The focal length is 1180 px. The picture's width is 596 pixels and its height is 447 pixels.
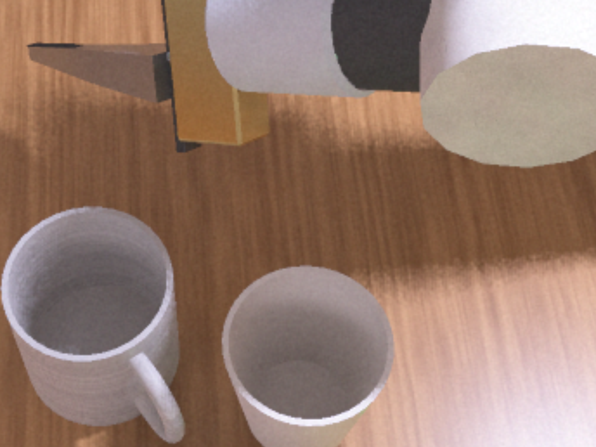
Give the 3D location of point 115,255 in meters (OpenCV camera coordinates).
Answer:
(-0.098, 0.017, 0.628)

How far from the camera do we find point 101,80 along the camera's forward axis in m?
0.59

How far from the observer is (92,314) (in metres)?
0.65

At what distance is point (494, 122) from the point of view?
1.497 ft

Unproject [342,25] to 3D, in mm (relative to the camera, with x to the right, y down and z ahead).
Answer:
(18, -81, 481)

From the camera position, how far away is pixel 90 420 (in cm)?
61.8

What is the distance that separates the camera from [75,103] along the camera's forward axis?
0.73m

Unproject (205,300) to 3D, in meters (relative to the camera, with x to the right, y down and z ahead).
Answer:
(-0.052, 0.043, 0.665)

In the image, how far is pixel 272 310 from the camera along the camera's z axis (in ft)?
1.97

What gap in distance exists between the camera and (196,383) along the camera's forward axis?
64.0cm

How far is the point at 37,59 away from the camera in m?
0.62

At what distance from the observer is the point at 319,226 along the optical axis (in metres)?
0.69
